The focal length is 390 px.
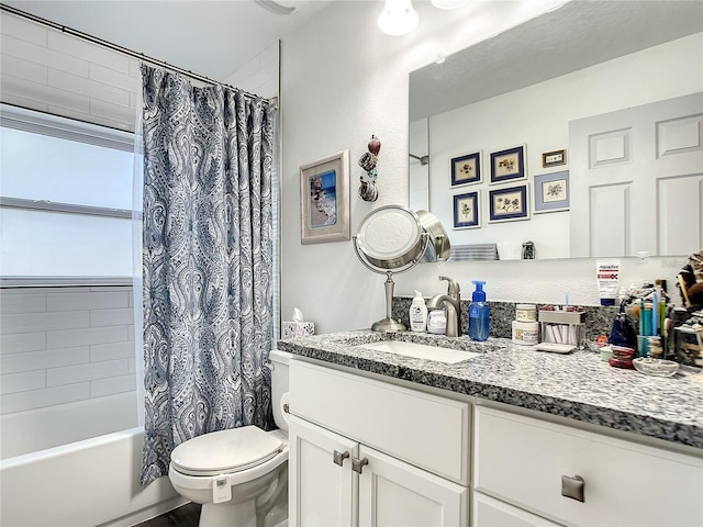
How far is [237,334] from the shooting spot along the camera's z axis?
191 cm

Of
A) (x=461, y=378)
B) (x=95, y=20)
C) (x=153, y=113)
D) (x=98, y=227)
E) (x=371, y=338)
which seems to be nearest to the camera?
(x=461, y=378)

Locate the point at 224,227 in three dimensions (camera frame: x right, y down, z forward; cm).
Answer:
(-62, -17, 188)

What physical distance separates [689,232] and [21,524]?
2.34m

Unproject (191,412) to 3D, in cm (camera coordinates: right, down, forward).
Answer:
(-72, 67, 174)

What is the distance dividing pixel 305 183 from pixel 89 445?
148 cm

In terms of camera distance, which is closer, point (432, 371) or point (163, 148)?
point (432, 371)

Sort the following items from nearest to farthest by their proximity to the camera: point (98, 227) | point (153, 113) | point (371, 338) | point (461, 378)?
1. point (461, 378)
2. point (371, 338)
3. point (153, 113)
4. point (98, 227)

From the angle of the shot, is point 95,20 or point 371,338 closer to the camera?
point 371,338

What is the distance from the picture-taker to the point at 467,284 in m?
1.40

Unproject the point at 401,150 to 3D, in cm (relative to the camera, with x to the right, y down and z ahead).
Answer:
(21, -47, 160)

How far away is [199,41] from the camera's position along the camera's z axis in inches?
88.9

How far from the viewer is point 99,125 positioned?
238 cm

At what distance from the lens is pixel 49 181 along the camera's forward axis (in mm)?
2270

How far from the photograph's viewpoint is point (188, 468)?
1378 mm

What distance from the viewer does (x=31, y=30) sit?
215cm

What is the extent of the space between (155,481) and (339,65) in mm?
2086

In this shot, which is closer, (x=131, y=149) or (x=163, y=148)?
(x=163, y=148)

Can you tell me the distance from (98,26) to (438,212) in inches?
84.8

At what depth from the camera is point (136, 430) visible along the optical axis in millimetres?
1661

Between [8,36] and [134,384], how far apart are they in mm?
2122

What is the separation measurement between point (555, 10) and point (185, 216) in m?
1.59

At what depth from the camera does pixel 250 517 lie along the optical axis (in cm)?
155
